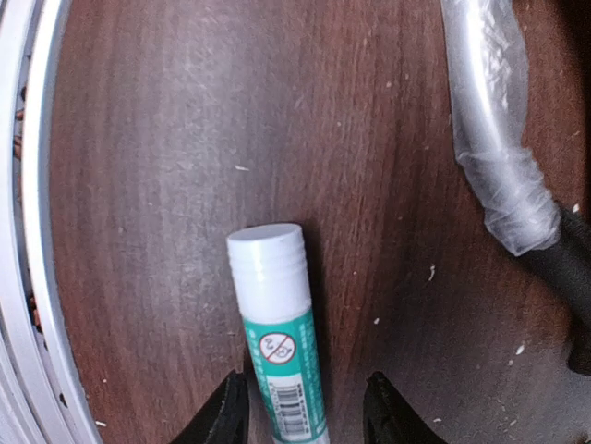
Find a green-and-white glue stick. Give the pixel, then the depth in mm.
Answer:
(275,323), 75 mm

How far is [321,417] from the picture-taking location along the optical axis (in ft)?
0.279

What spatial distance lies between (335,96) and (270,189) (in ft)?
0.107

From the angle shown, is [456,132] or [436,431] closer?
[456,132]

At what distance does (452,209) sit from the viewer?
9.0 centimetres

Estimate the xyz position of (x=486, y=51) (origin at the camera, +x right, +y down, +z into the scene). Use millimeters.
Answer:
(51, -46, 67)

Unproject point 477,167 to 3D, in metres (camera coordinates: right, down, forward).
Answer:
(0.050, -0.015, 0.078)

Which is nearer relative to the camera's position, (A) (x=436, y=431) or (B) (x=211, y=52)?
(B) (x=211, y=52)

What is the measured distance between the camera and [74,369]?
0.329 feet

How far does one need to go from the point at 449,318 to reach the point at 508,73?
80 mm

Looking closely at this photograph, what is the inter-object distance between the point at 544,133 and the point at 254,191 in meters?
0.102

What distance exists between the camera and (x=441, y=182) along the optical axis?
88 mm

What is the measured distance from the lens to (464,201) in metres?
0.089

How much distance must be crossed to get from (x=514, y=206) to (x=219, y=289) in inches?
3.56

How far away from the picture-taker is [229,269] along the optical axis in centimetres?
9.2

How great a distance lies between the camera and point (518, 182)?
71 millimetres

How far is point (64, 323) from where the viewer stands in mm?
97
